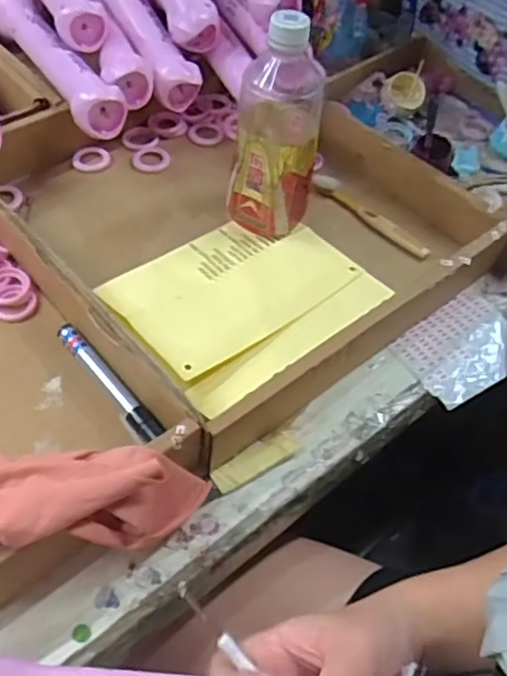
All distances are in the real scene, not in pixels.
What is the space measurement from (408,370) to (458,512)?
0.604m

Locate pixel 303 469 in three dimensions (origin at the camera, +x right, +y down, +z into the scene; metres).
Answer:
(0.036, 0.095, 0.473)

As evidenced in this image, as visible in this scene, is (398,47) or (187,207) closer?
(187,207)

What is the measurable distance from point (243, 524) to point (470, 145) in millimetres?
499

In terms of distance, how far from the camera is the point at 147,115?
69.1 centimetres

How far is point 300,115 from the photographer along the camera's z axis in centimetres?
57.6

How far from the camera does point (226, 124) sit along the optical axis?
70.4cm

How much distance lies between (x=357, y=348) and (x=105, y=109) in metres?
0.308

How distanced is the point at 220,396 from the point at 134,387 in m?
0.064

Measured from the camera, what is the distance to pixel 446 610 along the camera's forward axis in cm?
37.1

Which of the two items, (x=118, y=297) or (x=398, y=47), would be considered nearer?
(x=118, y=297)

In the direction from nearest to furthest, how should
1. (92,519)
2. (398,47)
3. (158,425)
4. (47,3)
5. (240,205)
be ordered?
(92,519), (158,425), (240,205), (47,3), (398,47)

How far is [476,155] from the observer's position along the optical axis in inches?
28.38

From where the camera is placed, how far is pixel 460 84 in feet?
2.496

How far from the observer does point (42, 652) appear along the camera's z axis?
386mm

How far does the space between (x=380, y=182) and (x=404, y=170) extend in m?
0.035

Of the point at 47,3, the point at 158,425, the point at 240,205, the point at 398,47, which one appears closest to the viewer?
the point at 158,425

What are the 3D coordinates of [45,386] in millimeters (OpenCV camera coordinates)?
(-156, 37, 487)

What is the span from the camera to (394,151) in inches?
25.40

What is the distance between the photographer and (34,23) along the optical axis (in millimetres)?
667

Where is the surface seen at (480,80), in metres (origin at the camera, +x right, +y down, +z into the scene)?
(0.248, -0.282, 0.733)

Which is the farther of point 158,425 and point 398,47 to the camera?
point 398,47

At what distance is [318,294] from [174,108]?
0.253 m
